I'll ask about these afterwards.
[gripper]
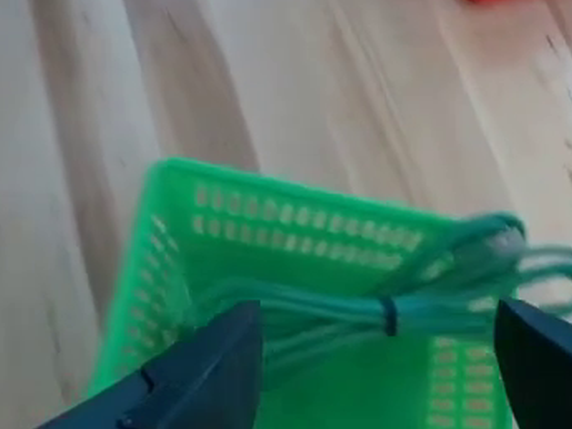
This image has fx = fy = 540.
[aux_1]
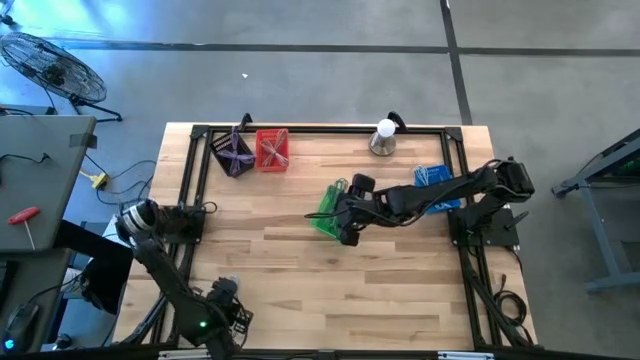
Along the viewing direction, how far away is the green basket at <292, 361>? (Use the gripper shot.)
8.0 inches
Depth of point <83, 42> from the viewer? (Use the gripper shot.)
10.9 inches
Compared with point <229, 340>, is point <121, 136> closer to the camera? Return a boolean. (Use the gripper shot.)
false
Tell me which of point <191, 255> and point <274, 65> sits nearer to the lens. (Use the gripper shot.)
point <191, 255>
